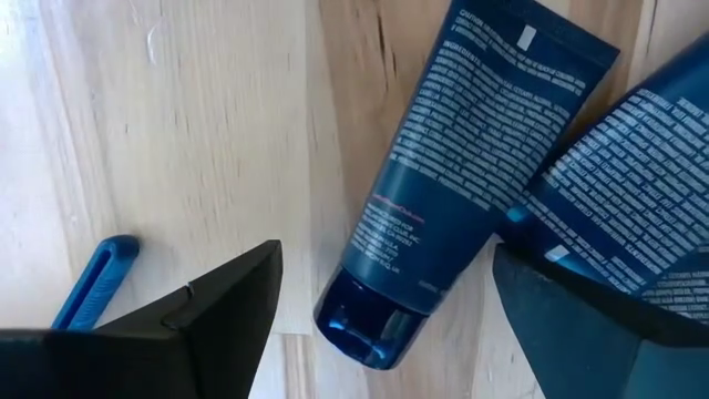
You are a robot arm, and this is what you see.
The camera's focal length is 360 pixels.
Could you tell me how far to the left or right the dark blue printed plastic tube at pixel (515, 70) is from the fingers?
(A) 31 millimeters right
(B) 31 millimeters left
A
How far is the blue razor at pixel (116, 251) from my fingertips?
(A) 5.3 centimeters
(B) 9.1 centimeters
B
